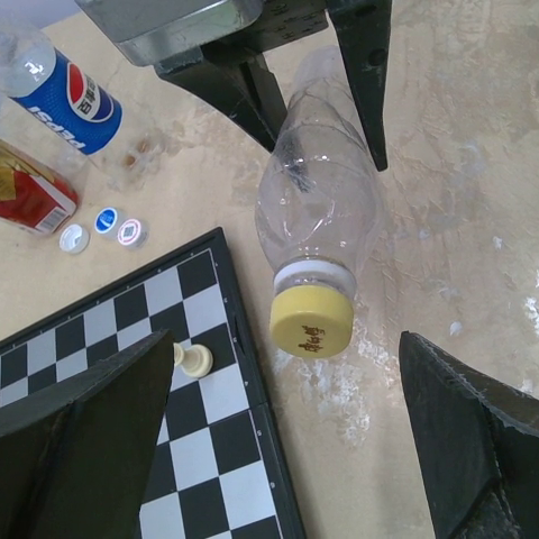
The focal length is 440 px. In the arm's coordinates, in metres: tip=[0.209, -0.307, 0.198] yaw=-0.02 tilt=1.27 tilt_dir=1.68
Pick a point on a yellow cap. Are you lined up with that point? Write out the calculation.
Yellow cap: pixel (313, 314)
Going straight down, the gripper lands at: (298, 351)
Offset right in the picture: about 0.011 m
Offset up in the picture: about 0.009 m
Picture right, in the arm's axes = (cos(yaw), sin(yaw)) = (cos(-0.02), sin(-0.02)) = (1.000, -0.020)
Picture up, in the arm's axes = (-sin(yaw), cos(yaw)) = (0.020, 1.000)
Move = offset right * picture right + offset up * picture up = 0.011 * (1.000, -0.020) + 0.009 * (0.020, 1.000) = (0.011, 0.009) m
New position = tip + move = (0.209, -0.307) + (0.011, 0.009) = (0.220, -0.298) m
Length of the move = sqrt(0.011^2 + 0.009^2) = 0.014 m
Lined up (within 0.02 m)? 0.014 < 0.02, so yes
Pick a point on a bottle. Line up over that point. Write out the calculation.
Bottle: pixel (318, 212)
Going straight down, the gripper lands at: (298, 351)
Offset right in the picture: about 0.011 m
Offset up in the picture: about 0.052 m
Picture right, in the arm's axes = (cos(yaw), sin(yaw)) = (cos(-0.02), sin(-0.02)) = (1.000, -0.020)
Picture up, in the arm's axes = (-sin(yaw), cos(yaw)) = (0.020, 1.000)
Move = offset right * picture right + offset up * picture up = 0.011 * (1.000, -0.020) + 0.052 * (0.020, 1.000) = (0.012, 0.052) m
New position = tip + move = (0.209, -0.307) + (0.012, 0.052) = (0.221, -0.255) m
Length of the move = sqrt(0.012^2 + 0.052^2) = 0.053 m
Lined up before the move (within 0.02 m)? 0.053 >= 0.02, so no
